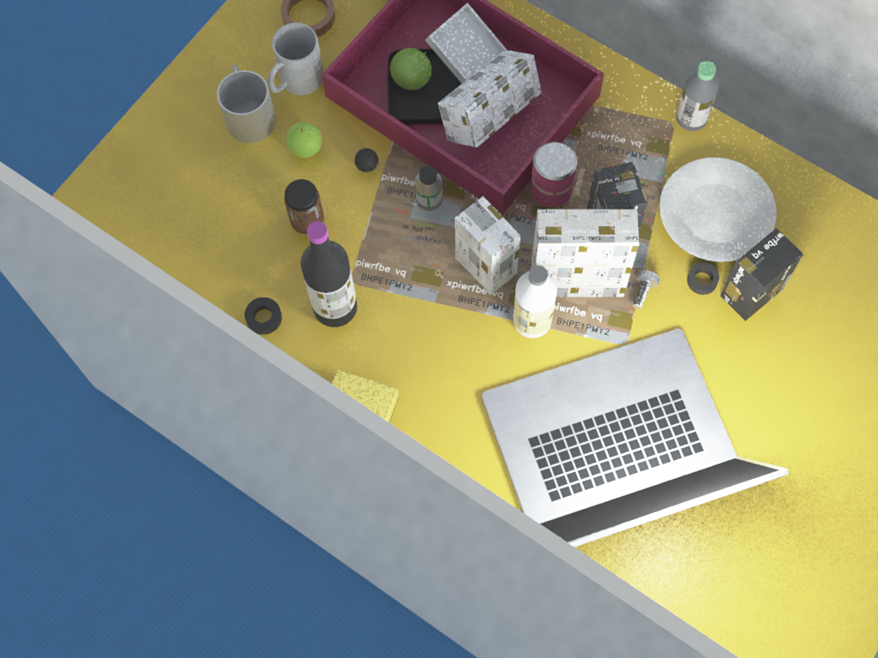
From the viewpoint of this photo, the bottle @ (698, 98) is 226 centimeters away.
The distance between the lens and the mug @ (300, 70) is 233 centimeters.
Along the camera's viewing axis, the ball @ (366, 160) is 230 centimeters out.
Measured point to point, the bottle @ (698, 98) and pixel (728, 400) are 52 centimeters apart.
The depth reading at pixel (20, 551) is 281 centimeters.
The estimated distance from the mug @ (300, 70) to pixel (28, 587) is 126 centimeters.
